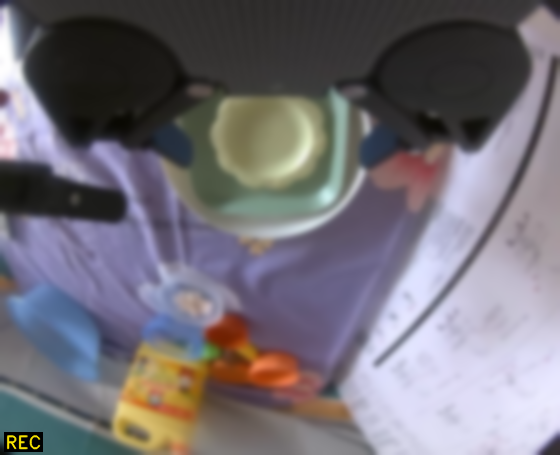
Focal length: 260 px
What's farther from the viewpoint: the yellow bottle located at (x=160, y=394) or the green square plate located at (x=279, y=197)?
The yellow bottle
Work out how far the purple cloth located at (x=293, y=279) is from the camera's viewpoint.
32.4 cm
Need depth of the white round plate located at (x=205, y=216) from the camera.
25.2 cm
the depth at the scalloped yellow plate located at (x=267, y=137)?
21.7 cm
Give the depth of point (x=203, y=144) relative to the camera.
21.6 cm
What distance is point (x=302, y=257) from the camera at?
30.3 cm
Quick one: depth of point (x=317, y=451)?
41.3 cm
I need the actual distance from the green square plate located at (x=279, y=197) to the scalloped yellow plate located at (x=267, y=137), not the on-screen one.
6.0 cm
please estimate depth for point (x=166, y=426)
31.2 cm
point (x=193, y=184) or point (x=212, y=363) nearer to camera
Point (x=193, y=184)
